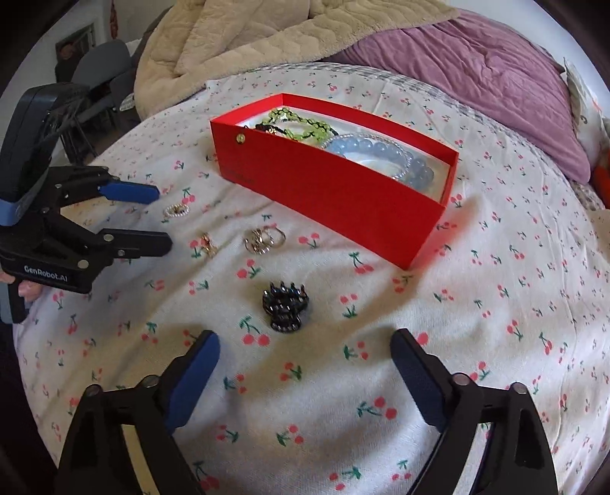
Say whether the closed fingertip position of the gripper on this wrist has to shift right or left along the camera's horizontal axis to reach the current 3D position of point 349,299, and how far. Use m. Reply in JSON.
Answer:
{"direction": "right", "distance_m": 0.023}

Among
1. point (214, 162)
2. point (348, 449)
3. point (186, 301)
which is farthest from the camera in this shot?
point (214, 162)

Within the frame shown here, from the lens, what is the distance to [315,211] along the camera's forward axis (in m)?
0.156

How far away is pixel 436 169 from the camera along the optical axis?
0.145 meters

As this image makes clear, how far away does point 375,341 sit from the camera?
0.365 ft

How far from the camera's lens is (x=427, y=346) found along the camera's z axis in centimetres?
10.6

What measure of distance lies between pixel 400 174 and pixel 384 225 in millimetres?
37

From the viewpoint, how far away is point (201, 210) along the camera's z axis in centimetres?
17.1

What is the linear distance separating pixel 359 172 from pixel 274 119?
0.370 ft

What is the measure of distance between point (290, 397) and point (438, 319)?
8.7cm

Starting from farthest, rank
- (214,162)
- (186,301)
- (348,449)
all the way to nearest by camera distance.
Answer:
(214,162)
(186,301)
(348,449)

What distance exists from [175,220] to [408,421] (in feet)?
0.669

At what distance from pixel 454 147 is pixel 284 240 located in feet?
0.901

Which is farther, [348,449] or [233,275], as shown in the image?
[233,275]

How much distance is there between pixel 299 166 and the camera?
13.6 cm

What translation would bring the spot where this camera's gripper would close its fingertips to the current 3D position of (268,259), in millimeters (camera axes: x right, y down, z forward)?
(-24, -42, 14)

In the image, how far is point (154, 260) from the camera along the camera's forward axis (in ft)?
0.472

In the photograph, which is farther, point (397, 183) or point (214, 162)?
point (214, 162)

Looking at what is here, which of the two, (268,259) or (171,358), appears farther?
(268,259)

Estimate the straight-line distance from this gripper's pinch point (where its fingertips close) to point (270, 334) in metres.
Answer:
0.022

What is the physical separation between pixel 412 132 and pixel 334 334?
0.539 feet

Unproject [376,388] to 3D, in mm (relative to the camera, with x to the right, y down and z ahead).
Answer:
(34, 57, 98)

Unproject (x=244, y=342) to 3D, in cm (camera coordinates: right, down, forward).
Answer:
(-3.2, 3.9, 11.6)

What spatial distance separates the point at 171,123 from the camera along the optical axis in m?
0.317

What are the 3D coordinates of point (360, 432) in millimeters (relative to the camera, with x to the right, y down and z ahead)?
(25, 75, 86)

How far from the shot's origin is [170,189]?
0.184 m

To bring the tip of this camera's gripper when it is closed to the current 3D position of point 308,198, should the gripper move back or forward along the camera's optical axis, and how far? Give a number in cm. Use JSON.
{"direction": "forward", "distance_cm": 2.2}
